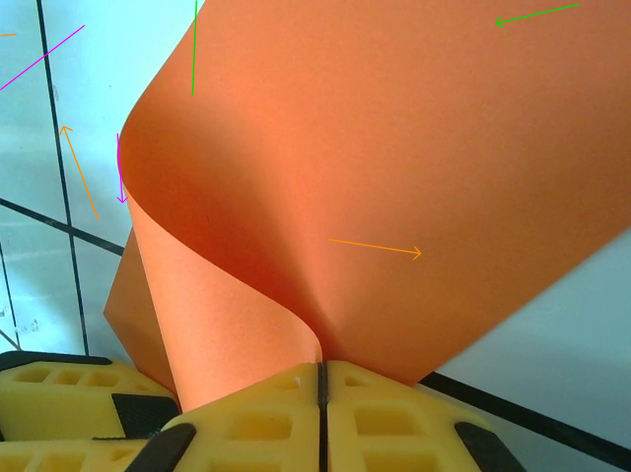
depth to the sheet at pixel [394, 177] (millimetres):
75
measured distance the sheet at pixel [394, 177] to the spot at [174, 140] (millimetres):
61
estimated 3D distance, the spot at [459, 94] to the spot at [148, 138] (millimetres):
81
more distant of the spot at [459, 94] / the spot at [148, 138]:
spot at [148, 138]
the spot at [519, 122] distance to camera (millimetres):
61
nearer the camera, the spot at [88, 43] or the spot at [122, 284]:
spot at [88, 43]
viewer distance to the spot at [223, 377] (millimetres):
102
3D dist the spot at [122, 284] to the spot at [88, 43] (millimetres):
85
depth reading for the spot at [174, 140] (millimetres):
102
